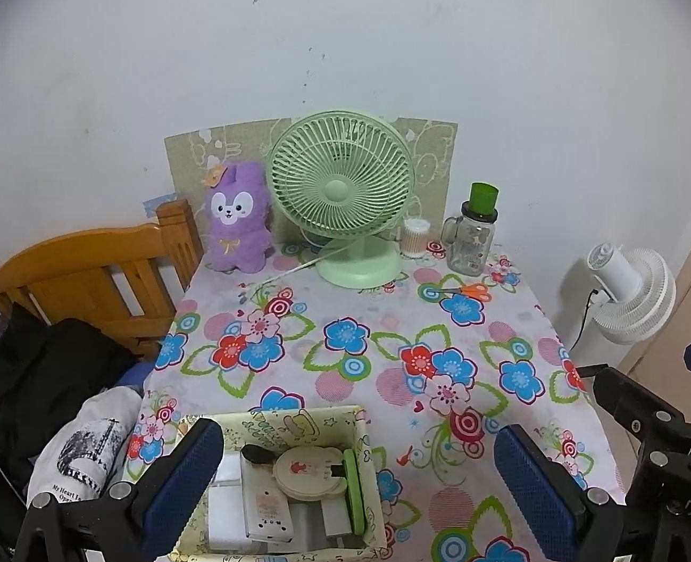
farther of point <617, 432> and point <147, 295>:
point <617, 432>
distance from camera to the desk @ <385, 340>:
50.8cm
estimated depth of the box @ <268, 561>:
18.5cm
